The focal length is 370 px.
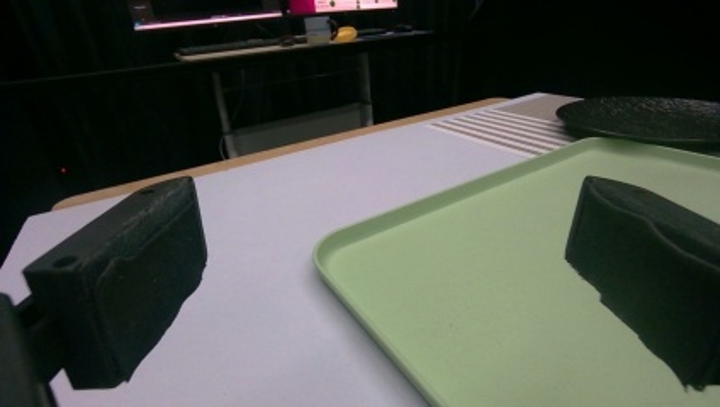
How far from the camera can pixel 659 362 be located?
0.17m

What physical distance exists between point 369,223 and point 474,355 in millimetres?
132

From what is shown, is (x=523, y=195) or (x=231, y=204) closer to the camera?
(x=523, y=195)

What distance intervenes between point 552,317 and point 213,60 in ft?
4.13

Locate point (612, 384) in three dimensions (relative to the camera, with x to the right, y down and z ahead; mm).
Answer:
(114, 82, 164)

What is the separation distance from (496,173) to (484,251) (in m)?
0.12

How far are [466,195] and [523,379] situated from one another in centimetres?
18.9

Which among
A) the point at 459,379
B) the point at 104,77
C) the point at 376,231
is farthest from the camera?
the point at 104,77

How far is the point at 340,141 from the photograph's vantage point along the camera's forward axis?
52.7 centimetres

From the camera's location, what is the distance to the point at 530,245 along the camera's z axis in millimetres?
264

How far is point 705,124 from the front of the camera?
1.442 ft

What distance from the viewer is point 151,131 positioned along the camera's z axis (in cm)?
165.3

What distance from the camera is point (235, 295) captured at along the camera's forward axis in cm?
24.2

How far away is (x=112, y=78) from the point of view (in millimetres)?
1076

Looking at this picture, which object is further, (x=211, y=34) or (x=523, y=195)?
(x=211, y=34)

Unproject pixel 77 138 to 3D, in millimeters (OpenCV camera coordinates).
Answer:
(-1179, -271, 1529)

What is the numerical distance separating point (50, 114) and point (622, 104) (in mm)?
1846

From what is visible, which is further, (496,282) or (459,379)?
(496,282)

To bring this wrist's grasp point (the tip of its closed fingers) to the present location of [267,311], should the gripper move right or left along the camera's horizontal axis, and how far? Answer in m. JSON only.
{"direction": "left", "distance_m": 0.067}

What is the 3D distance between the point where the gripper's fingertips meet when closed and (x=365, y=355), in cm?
10.9

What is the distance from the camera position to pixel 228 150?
1.70m

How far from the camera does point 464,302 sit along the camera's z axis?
21.8 centimetres

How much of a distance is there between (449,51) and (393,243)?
1995mm

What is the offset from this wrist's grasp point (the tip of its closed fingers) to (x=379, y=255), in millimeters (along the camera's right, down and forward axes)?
(5, 32, 155)

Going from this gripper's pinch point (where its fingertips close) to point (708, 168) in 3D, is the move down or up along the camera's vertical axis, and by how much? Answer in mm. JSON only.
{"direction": "up", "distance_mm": 39}

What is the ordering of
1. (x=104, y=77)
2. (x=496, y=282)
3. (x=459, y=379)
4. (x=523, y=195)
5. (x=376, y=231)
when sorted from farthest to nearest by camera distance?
(x=104, y=77) → (x=523, y=195) → (x=376, y=231) → (x=496, y=282) → (x=459, y=379)

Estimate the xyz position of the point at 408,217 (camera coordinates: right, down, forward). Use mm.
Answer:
(42, 13, 306)
